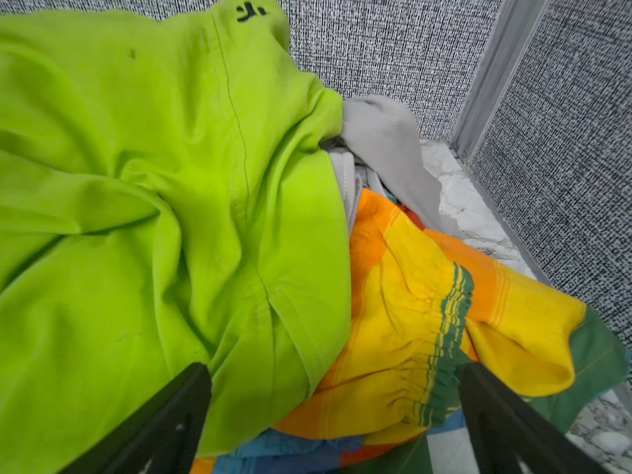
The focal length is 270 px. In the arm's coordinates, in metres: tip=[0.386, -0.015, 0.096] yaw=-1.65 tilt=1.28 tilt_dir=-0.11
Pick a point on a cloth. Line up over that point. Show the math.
Cloth: pixel (158, 252)
Where the gripper would land: (323, 423)
Gap right in the image: about -0.081 m
Gap up in the image: about 0.050 m
Image right, in the arm's axes = (cos(yaw), sin(yaw)) = (cos(-1.65), sin(-1.65)) = (-0.079, -0.997)
Image up, in the arm's axes = (-sin(yaw), cos(yaw)) = (0.997, -0.079)
Move = gap right * image right + gap up * image up = -0.081 * (-0.079, -0.997) + 0.050 * (0.997, -0.079) = (0.056, 0.077) m
Goal = tip + move = (0.386, -0.015) + (0.056, 0.077) = (0.442, 0.062) m
Length of the move = sqrt(0.056^2 + 0.077^2) = 0.095 m
Already lined up (within 0.02 m)? 0.095 >= 0.02, so no
